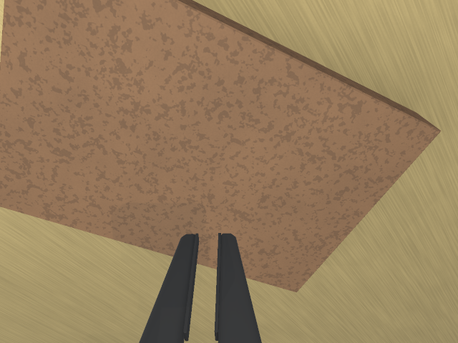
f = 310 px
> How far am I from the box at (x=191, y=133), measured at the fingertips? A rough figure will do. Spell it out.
six centimetres
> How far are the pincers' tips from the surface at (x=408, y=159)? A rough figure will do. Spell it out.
twelve centimetres
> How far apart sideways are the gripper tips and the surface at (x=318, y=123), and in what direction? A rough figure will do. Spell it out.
right by five centimetres
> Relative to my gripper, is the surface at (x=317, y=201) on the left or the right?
right
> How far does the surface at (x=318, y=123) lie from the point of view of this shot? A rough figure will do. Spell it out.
sixteen centimetres
